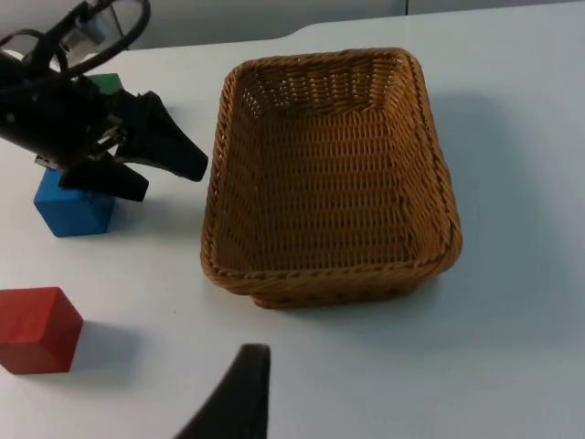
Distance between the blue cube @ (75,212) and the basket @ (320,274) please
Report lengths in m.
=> 0.25
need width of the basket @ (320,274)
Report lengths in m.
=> 0.20
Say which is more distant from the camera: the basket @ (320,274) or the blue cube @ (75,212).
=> blue cube
